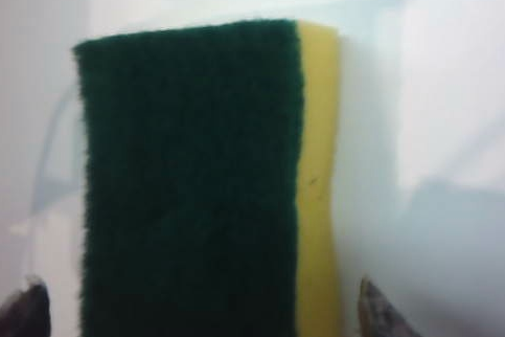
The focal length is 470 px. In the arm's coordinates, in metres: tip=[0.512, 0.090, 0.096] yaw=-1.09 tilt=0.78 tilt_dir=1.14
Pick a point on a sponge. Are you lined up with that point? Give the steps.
Sponge: pixel (191, 186)
Spot straight below the gripper: (253, 262)
Gap right in the image ~ -0.018 m
Gap up in the image ~ 0.016 m
Image right, in the arm's axes = (cos(yaw), sin(yaw)) = (cos(-1.09), sin(-1.09)) = (0.462, -0.887)
Image up, in the arm's axes = (-sin(yaw), cos(yaw)) = (0.887, 0.462)
Move = gap right * image right + gap up * image up = -0.018 * (0.462, -0.887) + 0.016 * (0.887, 0.462) = (0.006, 0.023) m
Goal = tip + move = (0.512, 0.090) + (0.006, 0.023) = (0.518, 0.113) m
Length of the move = sqrt(0.006**2 + 0.023**2) = 0.024 m
Lined up (within 0.02 m)? 0.024 >= 0.02, so no
